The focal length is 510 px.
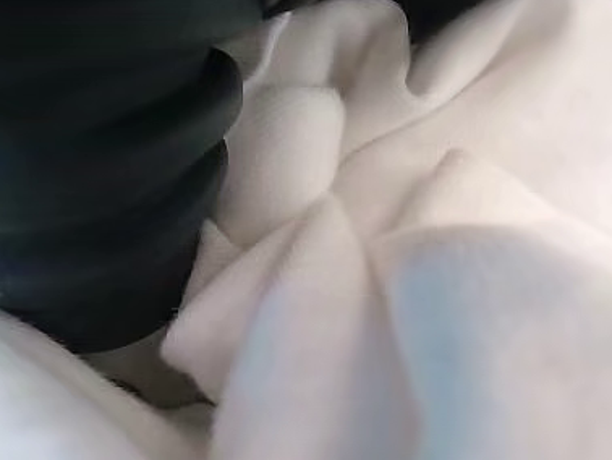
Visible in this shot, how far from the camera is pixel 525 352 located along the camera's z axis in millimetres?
80

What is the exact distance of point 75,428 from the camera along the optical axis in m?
0.08

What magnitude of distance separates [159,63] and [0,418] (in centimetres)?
6.2

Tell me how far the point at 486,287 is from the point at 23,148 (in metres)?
0.07

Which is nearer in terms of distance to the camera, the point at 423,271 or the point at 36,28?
the point at 36,28

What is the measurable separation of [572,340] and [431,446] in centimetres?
2.9

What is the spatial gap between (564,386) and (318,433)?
0.04 m

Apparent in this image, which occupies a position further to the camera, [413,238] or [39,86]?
[413,238]

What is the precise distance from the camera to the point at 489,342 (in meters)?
0.08

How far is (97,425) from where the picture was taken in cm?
8.2

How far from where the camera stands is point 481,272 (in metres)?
0.09

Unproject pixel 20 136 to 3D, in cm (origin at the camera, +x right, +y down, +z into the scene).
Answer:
(-3.8, -1.2, 7.0)

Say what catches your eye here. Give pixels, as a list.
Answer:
- cloth [462, 368]

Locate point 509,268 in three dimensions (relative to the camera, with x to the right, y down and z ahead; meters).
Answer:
(0.035, 0.007, 0.088)

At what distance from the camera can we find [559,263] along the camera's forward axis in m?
0.09

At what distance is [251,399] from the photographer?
8.3 centimetres

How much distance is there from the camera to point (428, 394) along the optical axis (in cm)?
7.9
